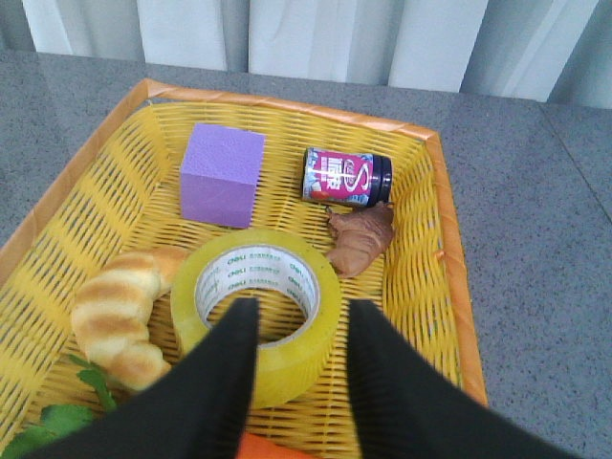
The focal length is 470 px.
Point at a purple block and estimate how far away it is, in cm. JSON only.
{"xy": [222, 162], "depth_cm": 37.7}
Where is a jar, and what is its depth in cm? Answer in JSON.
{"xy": [349, 179], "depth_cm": 41.5}
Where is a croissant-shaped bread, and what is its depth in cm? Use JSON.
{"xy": [113, 301], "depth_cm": 30.0}
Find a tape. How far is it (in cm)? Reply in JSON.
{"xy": [247, 258], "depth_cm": 34.3}
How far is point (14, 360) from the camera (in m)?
0.278
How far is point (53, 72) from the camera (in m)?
0.551
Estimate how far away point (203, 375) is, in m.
0.077
